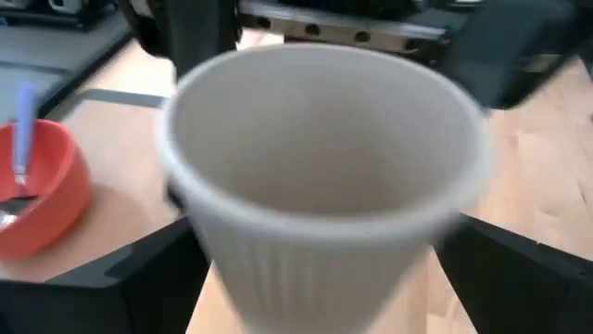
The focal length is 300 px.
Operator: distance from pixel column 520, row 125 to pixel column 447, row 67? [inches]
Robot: approximately 12.9 in
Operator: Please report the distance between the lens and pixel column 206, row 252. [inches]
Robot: approximately 3.7 in
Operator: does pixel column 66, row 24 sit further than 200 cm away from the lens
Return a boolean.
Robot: true
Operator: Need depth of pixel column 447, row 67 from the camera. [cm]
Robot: approximately 10.5 cm
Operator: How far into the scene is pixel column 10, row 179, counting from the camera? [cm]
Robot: approximately 32.5 cm
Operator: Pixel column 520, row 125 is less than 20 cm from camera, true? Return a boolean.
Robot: false
